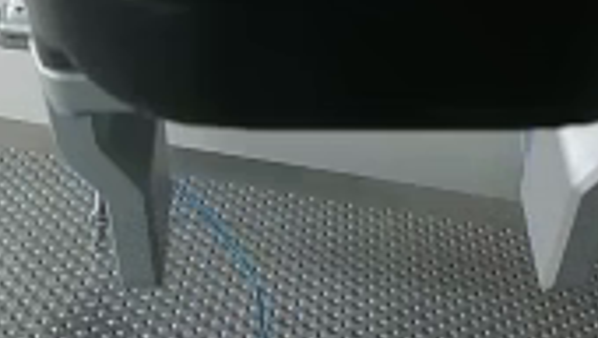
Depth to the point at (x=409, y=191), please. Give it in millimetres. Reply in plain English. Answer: The point at (x=409, y=191) lies at roughly 1100 millimetres from the camera.
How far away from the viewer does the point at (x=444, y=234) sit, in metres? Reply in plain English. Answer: In this image, the depth of the point at (x=444, y=234) is roughly 1.039 metres.
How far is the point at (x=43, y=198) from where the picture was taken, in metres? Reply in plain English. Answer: From where the picture was taken, the point at (x=43, y=198) is about 0.982 metres away.
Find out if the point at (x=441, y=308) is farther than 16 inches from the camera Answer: yes
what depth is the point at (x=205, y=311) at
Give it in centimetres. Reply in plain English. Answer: In camera coordinates, the point at (x=205, y=311) has a depth of 86.8 centimetres.
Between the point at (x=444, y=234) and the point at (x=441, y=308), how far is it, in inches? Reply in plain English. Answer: From the point at (x=441, y=308) to the point at (x=444, y=234) it is 5.1 inches.
